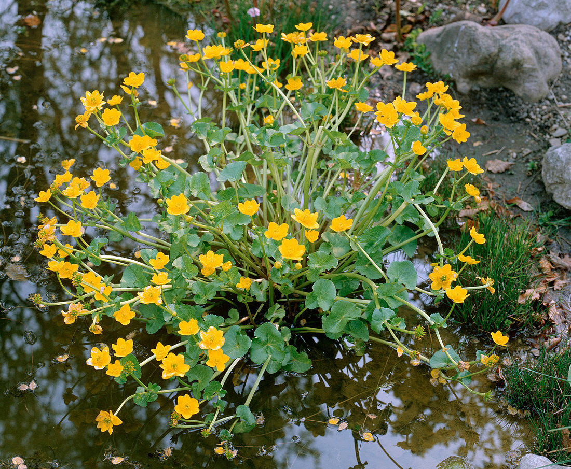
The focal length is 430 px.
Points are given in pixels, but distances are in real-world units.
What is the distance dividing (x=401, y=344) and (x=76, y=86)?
344 cm

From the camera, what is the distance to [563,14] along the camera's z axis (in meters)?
3.94

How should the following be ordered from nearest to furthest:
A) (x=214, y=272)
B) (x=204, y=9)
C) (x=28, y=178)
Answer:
1. (x=214, y=272)
2. (x=28, y=178)
3. (x=204, y=9)

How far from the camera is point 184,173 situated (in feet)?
6.40

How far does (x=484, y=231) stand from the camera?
2479 millimetres

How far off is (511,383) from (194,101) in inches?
119

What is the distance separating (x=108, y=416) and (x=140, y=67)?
3.22 metres

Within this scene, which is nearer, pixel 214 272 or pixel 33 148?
pixel 214 272

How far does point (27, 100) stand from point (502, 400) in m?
3.98

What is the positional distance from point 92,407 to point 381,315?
4.56 feet

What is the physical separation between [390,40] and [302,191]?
227 centimetres

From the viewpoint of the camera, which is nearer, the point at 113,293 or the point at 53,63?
the point at 113,293

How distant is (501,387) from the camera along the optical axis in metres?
2.09

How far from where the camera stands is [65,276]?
1.79m

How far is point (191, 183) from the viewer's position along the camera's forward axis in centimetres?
196

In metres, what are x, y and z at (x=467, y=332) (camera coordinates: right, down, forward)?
(0.97, 0.52, 2.30)

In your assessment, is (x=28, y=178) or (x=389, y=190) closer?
(x=389, y=190)

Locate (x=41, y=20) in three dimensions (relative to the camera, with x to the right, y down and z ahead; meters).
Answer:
(-2.51, -2.21, 4.46)

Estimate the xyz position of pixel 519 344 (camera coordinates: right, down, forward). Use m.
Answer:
(1.21, 0.57, 2.25)

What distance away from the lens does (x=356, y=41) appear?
214 centimetres

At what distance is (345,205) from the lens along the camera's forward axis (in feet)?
6.71

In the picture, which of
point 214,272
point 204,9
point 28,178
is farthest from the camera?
point 204,9

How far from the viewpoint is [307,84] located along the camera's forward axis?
3.60 metres
